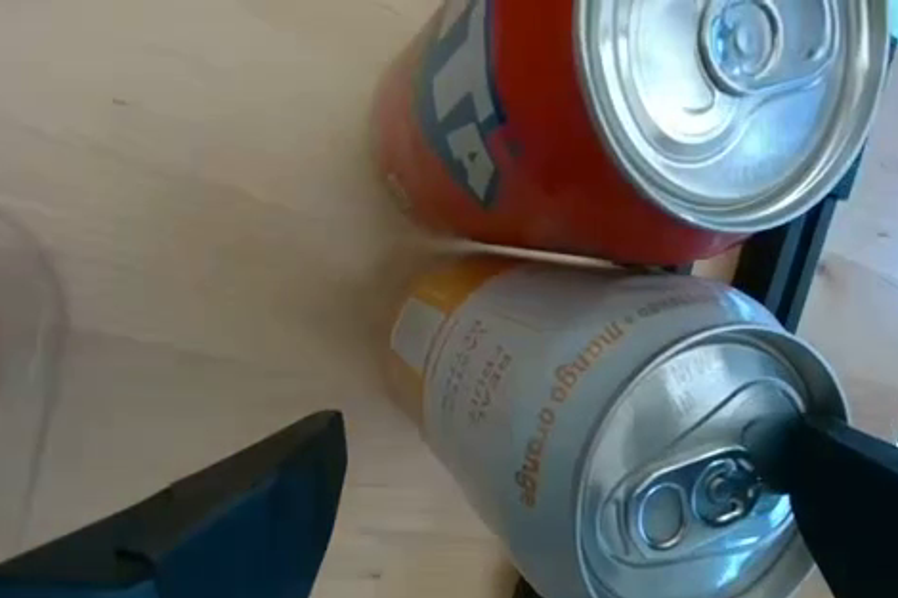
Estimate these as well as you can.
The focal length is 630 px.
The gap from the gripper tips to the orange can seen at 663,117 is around 0.06 meters.
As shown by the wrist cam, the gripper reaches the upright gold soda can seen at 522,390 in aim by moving up.
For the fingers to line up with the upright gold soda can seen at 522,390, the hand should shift 0.01 meters left.
